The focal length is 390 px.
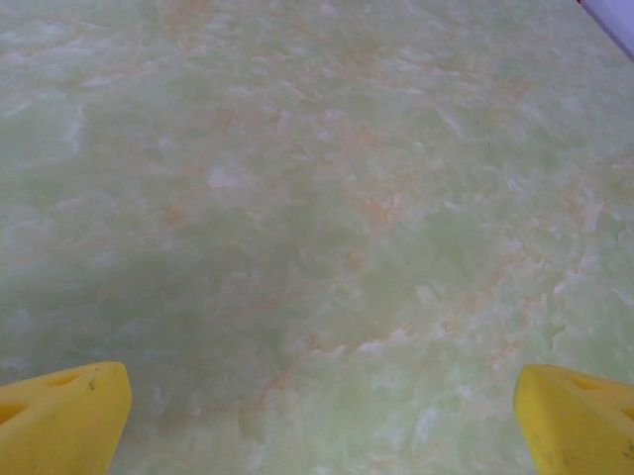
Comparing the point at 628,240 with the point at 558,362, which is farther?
the point at 628,240

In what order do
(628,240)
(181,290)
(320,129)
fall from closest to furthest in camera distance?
(181,290) < (320,129) < (628,240)

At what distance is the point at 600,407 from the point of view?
0.225ft

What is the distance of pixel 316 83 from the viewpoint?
34.3 centimetres

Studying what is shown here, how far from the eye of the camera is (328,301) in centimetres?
24.9

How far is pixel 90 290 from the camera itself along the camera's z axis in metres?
0.213

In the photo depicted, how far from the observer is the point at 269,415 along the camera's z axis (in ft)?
0.685

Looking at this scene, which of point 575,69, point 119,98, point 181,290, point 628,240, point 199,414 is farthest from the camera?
point 575,69

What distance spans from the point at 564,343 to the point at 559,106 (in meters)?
0.293

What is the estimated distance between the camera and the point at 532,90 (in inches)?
17.40

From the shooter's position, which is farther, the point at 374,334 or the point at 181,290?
the point at 374,334

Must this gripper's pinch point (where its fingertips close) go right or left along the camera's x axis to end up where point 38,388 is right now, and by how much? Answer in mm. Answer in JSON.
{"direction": "left", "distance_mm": 56}

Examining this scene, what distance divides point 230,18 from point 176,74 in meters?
0.093

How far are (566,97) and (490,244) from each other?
0.273 metres

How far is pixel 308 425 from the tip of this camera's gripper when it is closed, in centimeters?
13.8

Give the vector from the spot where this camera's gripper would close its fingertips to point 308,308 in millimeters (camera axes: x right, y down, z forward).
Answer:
(-6, 15, 148)

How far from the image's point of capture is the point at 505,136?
38.7 cm

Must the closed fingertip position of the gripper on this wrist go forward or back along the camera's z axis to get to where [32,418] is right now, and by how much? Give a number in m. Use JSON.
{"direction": "back", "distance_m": 0.030}

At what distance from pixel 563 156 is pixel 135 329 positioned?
422 millimetres

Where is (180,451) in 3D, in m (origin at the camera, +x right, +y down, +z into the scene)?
(-0.067, 0.106, 0.190)

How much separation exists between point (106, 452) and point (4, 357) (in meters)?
0.147

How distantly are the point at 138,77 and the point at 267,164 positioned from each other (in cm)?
11.9

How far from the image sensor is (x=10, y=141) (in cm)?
23.9

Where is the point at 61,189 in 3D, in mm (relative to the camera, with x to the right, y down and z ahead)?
(-155, -29, 234)

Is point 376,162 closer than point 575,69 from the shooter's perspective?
Yes

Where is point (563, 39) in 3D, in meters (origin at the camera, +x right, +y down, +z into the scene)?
(0.338, -0.272, 0.528)

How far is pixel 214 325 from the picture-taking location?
0.223 metres
